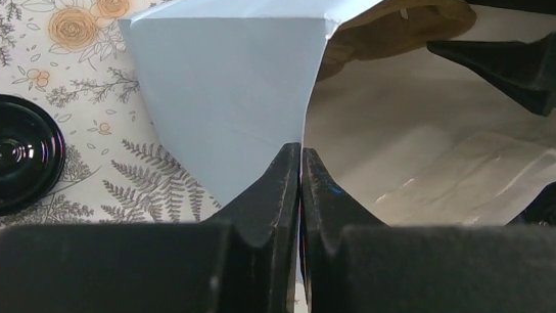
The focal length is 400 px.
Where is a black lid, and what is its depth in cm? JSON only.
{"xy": [24, 139], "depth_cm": 30.5}
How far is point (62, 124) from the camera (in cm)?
33.8
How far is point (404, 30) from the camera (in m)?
0.295
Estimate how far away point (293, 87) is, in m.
0.133
